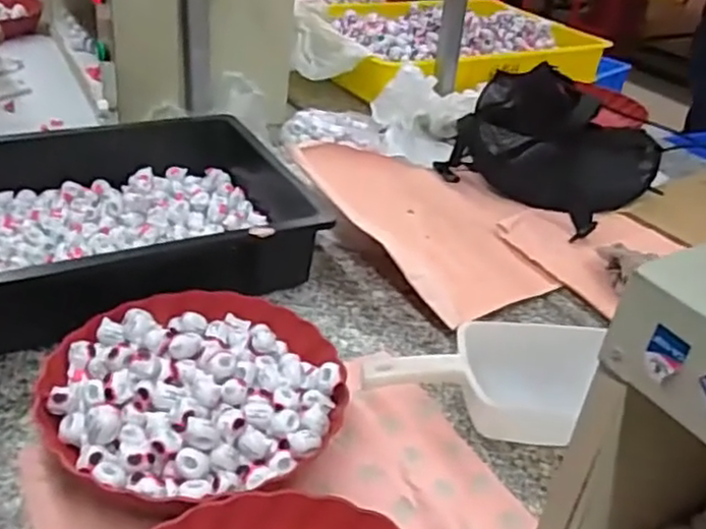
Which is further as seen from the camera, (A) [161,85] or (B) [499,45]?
(B) [499,45]

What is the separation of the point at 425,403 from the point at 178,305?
25.1 cm

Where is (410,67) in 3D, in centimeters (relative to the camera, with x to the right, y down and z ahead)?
(9.1, -31.2, 111.2)

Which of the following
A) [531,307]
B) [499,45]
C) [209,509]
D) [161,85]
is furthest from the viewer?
[499,45]

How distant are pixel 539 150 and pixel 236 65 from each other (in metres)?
0.476

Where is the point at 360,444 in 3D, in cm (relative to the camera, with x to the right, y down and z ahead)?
(0.7, 15.5, 60.8)

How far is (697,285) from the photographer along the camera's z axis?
33.8 centimetres

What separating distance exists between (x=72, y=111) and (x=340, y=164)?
48.7 cm

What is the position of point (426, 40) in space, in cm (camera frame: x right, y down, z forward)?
(14.8, -45.0, 140.9)

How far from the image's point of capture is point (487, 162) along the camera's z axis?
103.3 cm

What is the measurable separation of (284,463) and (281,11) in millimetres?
765

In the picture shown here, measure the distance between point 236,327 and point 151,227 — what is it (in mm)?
197

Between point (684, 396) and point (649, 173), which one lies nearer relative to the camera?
point (684, 396)

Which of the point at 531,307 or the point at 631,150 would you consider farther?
the point at 631,150

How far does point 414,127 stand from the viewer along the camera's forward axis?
1.179 meters

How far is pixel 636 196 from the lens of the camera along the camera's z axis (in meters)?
1.040

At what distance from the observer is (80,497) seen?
52.2 cm

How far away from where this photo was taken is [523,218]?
3.170ft

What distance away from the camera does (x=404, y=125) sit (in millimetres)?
1124

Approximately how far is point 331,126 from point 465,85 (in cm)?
40.4

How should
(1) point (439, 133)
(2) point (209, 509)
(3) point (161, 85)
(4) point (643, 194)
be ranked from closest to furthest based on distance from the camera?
(2) point (209, 509)
(3) point (161, 85)
(4) point (643, 194)
(1) point (439, 133)

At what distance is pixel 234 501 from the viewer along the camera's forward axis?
48.4cm

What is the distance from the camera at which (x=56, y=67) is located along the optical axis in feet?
4.138
